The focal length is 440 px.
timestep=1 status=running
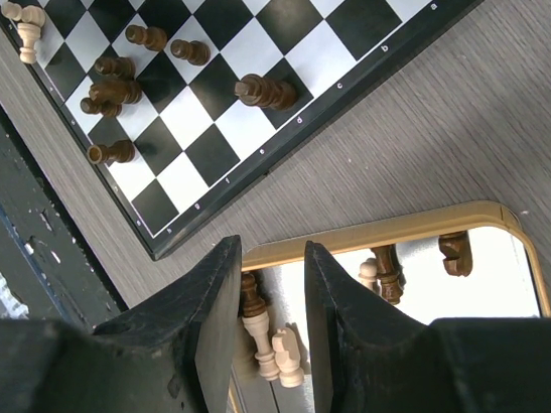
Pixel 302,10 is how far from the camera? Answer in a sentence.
The camera is 25.3 centimetres from pixel 302,10.
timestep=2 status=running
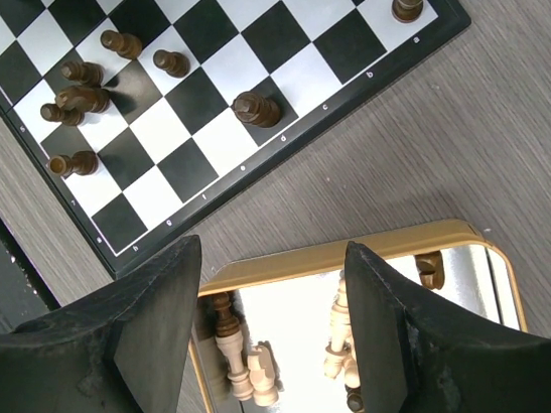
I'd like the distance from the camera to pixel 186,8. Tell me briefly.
26.9 centimetres from the camera.
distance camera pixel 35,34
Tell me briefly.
Roughly 29.2 centimetres from the viewpoint.
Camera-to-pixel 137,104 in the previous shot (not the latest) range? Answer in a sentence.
I'd say 31.0 centimetres.
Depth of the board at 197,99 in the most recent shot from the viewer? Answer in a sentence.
I'd estimate 27.6 centimetres.
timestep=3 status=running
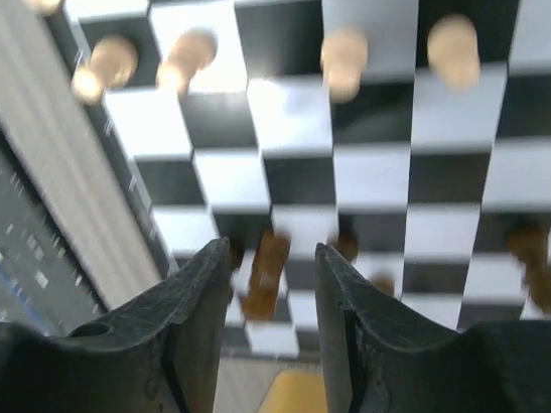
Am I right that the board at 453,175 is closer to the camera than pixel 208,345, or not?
No.
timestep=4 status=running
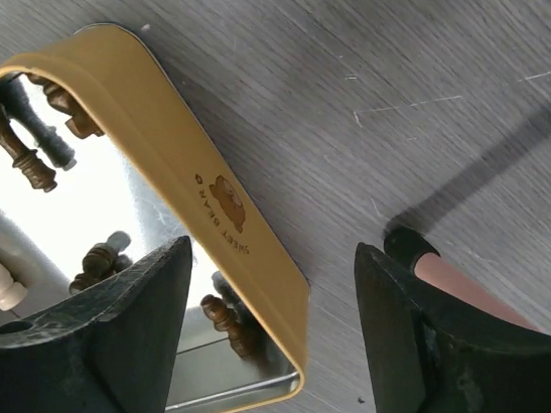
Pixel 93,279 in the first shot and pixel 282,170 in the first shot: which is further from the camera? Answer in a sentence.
It would be pixel 93,279 in the first shot.
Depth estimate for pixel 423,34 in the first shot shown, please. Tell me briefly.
23.2 centimetres from the camera.
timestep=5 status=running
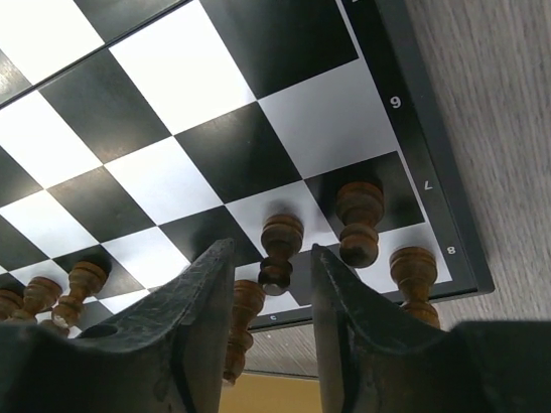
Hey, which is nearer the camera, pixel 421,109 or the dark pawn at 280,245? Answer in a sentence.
It's pixel 421,109.
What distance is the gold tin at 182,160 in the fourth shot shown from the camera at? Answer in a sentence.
I'd estimate 17.0 centimetres.
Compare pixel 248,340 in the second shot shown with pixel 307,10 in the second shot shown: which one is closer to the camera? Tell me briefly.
Pixel 307,10 in the second shot shown.
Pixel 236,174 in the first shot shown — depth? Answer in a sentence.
It's roughly 28.9 centimetres from the lens.
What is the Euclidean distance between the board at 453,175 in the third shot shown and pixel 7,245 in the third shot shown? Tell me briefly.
Just about 27.9 centimetres.
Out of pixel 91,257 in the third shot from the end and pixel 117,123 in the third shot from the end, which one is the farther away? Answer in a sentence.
Pixel 91,257 in the third shot from the end is deeper.
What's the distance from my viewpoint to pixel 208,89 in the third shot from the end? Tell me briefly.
Estimated at 17.4 centimetres.
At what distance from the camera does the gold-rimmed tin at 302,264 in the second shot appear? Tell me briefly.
Roughly 25.4 centimetres from the viewpoint.
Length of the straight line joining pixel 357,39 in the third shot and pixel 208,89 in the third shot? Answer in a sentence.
That's roughly 6.1 centimetres.
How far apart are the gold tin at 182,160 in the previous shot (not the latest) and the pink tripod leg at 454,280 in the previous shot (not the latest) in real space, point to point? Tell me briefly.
Approximately 12.1 centimetres.
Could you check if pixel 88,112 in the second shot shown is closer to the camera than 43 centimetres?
Yes.
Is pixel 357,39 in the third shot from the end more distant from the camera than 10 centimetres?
Yes.
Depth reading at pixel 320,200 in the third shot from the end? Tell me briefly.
20.2 centimetres, roughly.
